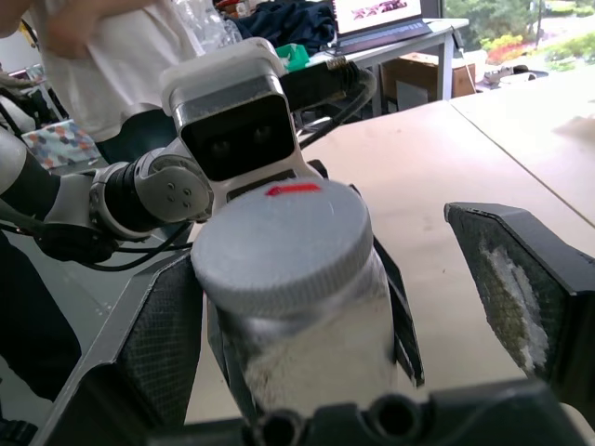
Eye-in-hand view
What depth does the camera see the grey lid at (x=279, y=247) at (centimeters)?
About 8.8 cm.
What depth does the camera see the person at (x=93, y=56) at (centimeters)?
About 83.4 cm.
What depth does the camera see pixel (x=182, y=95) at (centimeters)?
About 12.8 cm.
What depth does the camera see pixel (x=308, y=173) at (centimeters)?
About 15.5 cm.
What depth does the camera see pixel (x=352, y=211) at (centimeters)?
About 9.2 cm.
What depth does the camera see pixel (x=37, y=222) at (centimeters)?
About 26.5 cm.
